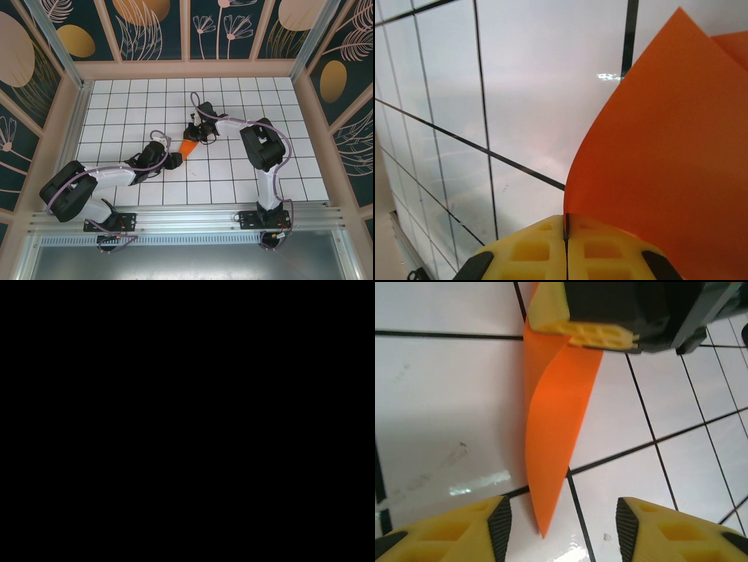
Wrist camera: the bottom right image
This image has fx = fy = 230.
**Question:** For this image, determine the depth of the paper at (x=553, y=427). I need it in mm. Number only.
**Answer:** 152

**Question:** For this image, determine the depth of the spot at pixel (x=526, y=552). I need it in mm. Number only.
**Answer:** 130

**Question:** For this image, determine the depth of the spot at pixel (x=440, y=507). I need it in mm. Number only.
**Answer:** 114

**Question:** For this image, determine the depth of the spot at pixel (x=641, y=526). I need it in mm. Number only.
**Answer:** 68

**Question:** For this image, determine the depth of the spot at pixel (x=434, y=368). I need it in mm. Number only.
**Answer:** 128

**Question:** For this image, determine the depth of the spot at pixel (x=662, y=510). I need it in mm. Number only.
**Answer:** 77

